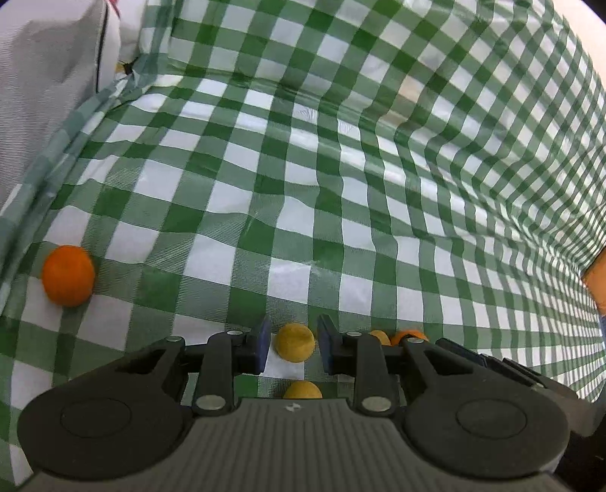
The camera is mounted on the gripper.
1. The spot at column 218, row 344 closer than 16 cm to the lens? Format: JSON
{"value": true}
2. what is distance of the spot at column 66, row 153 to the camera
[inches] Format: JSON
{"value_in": 6.6}
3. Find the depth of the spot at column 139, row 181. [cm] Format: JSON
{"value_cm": 19.5}
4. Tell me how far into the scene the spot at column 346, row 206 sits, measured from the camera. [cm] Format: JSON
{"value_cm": 27.3}
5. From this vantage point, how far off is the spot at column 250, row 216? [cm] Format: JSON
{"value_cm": 22.2}
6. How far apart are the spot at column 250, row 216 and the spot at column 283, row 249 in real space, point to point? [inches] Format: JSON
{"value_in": 1.5}
